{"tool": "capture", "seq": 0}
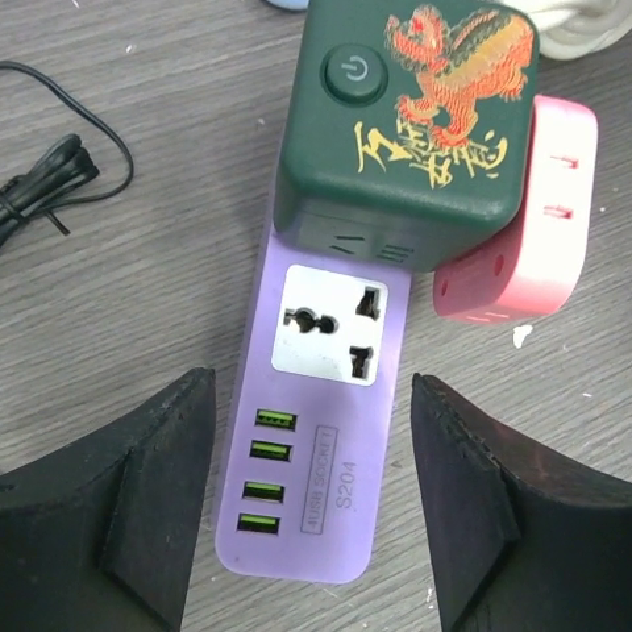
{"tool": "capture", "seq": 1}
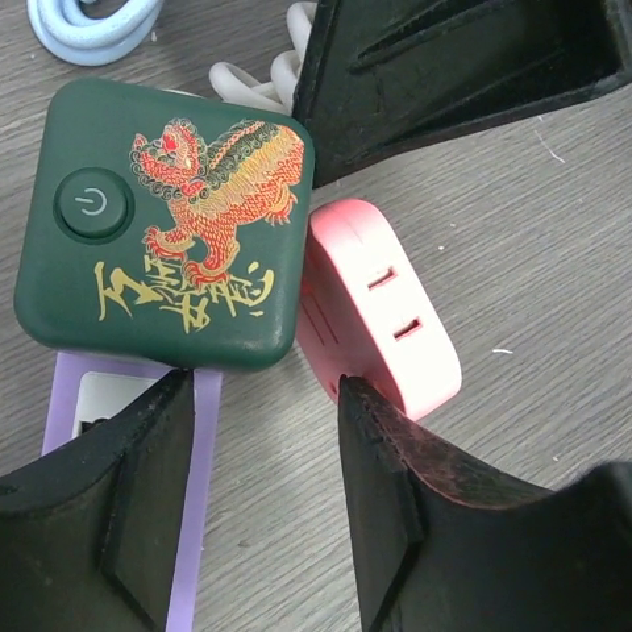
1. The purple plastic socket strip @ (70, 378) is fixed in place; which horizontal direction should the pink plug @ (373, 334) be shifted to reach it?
Left.
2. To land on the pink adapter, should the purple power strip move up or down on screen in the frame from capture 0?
Up.
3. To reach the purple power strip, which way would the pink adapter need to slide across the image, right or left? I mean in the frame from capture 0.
Left.
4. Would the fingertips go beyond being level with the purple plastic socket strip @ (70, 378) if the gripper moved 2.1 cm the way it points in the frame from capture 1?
Yes.
